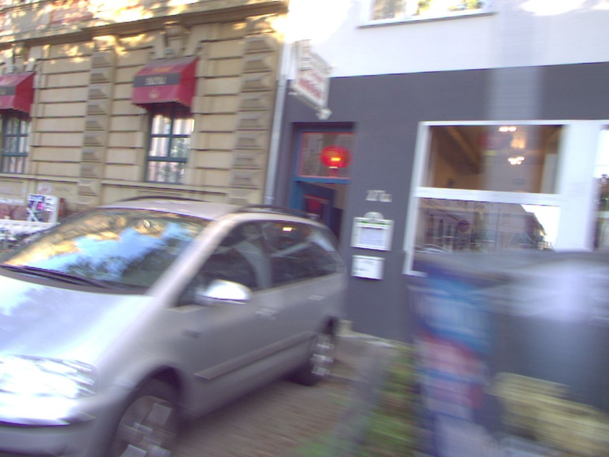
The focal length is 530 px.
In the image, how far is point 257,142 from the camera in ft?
29.4

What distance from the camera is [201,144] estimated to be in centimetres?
961

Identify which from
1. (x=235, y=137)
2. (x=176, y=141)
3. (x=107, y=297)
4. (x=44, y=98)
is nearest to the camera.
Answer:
(x=107, y=297)

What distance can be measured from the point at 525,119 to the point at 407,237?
6.28 m

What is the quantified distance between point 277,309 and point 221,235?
0.87 m

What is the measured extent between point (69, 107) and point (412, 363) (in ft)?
29.3

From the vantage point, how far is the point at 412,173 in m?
8.10

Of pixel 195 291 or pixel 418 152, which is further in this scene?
pixel 418 152

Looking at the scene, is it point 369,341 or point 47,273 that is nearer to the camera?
point 47,273

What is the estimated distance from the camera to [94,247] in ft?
11.5

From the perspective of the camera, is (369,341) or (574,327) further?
(369,341)

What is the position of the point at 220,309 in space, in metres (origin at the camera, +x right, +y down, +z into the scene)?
(-0.57, 0.53, 3.52)

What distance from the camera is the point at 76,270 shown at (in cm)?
340

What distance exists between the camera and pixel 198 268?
339cm

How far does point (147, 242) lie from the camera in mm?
3574

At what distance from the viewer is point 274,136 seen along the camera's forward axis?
909 centimetres

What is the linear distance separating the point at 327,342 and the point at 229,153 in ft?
15.9

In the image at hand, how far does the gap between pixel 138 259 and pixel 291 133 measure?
6.18 metres

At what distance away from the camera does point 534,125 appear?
6.26 ft

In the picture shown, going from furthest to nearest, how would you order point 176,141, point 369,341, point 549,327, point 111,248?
point 176,141, point 369,341, point 111,248, point 549,327

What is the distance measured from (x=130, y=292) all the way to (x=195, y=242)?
2.06 ft

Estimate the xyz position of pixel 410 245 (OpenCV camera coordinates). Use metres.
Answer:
(1.53, 0.25, 8.04)

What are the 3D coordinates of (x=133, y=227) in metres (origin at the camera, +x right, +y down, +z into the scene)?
(-1.27, -0.01, 3.82)
